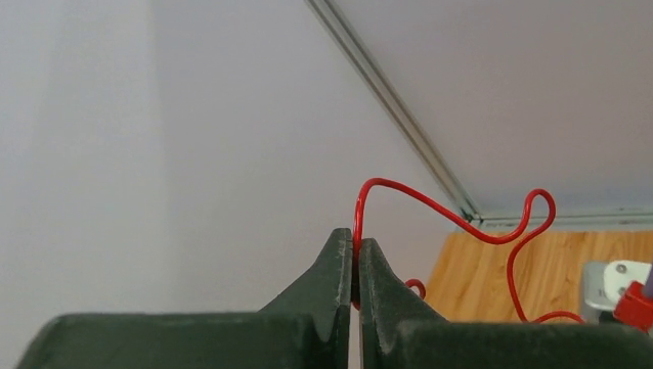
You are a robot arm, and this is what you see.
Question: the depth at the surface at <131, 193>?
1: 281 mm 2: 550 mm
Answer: 2: 550 mm

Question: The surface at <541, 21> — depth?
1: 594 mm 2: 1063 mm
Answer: 1: 594 mm

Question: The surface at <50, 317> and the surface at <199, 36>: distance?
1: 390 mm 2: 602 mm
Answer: 1: 390 mm

